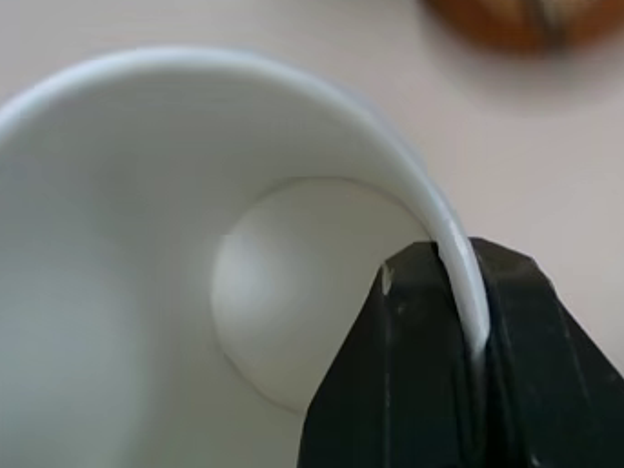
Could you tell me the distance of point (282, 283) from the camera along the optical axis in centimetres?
13.9

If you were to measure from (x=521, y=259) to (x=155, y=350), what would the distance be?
0.247 feet

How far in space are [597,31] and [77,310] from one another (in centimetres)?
21.2

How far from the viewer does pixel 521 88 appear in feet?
0.88

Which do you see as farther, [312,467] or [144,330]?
[144,330]

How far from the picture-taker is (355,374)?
2.59 inches

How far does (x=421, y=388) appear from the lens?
0.06 meters

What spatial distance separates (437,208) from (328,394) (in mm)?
24

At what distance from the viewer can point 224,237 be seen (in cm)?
13.8

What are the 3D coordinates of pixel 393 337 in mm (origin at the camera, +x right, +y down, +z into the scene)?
(8, 10, 68)

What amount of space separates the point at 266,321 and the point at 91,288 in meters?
0.04

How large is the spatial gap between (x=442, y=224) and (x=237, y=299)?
0.07 m

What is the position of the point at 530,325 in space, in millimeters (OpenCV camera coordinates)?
(21, 9, 68)

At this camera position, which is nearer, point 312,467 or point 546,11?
point 312,467

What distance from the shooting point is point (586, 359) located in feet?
0.21

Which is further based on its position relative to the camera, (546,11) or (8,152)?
(546,11)

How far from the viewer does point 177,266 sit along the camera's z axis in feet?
0.43

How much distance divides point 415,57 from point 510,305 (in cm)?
23.2

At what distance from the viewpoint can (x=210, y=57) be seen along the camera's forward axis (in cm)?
6.9

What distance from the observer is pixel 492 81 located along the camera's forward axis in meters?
0.27

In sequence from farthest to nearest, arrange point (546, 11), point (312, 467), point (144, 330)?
point (546, 11), point (144, 330), point (312, 467)

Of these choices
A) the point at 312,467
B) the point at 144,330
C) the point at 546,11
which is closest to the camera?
the point at 312,467

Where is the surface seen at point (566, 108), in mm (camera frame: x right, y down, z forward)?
(95, -47, 260)
